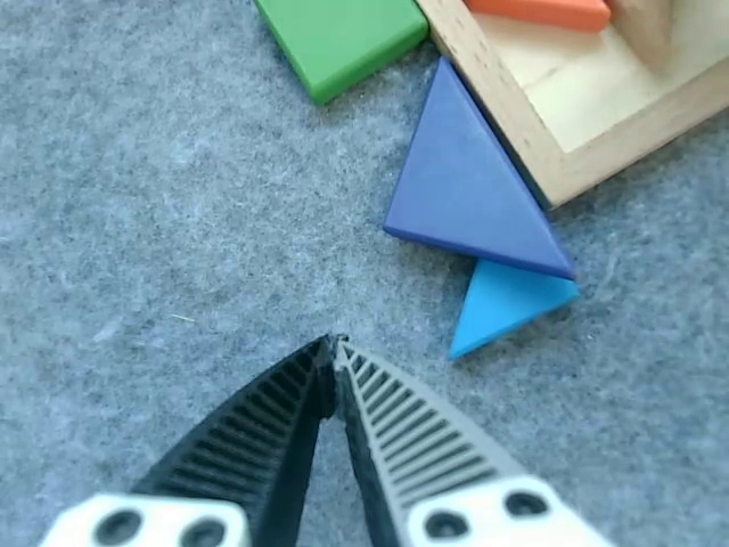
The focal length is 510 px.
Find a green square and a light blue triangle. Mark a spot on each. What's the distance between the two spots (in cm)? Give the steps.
Green square: pixel (335, 42), depth ≈ 13.4 cm
Light blue triangle: pixel (507, 295), depth ≈ 12.1 cm
Difference across the image ≈ 7.7 cm
Depth difference = 13.4 - 12.1 = 1.3 cm
Distance = √(difference across the image² + depth difference²) = √(7.7² + 1.3²) = 7.8 cm
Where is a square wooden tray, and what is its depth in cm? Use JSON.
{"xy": [581, 108], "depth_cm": 12.9}
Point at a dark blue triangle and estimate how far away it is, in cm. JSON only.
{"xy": [461, 198], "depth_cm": 12.1}
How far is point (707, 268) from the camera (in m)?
0.124
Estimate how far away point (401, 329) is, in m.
0.134
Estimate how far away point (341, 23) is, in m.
0.134
